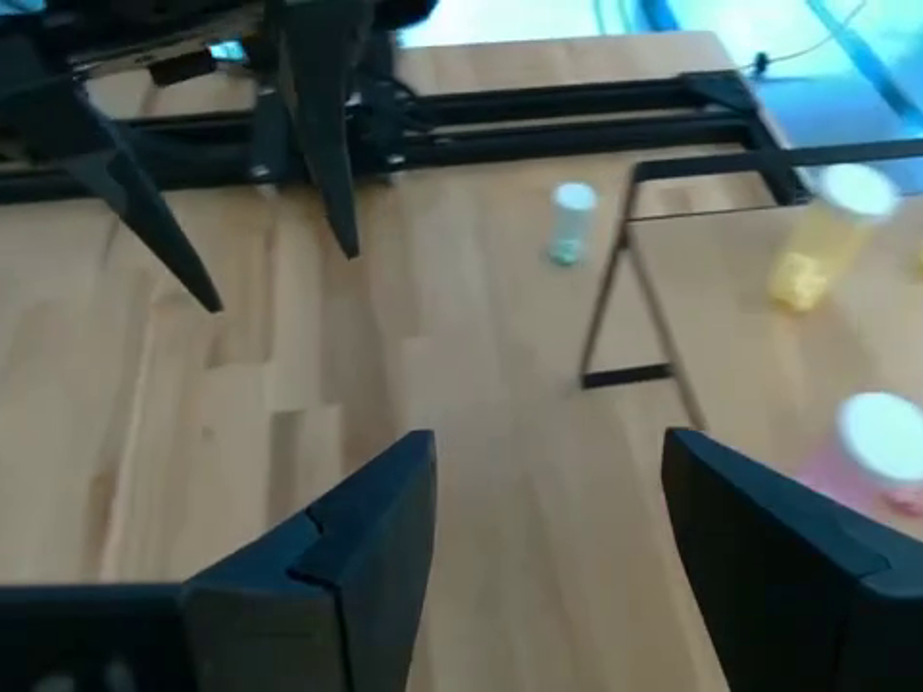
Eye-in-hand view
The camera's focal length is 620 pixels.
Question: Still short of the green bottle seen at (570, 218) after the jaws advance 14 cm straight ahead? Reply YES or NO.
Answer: YES.

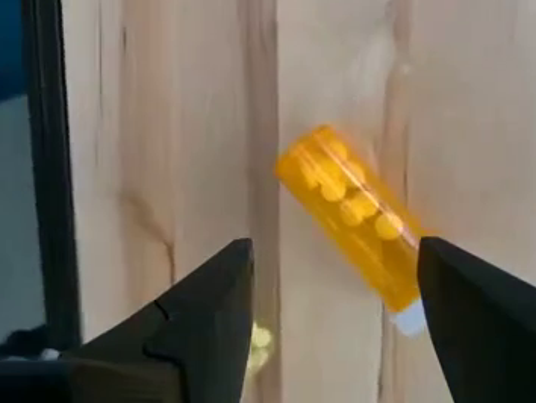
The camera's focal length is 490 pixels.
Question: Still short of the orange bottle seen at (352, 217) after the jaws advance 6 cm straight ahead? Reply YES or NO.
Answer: NO.

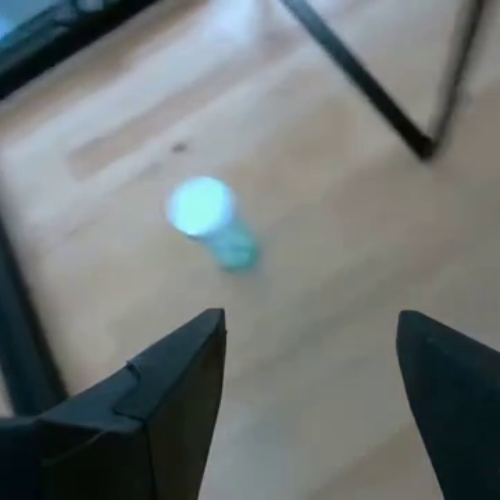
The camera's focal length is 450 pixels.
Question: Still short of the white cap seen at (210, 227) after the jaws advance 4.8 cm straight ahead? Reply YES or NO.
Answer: YES.

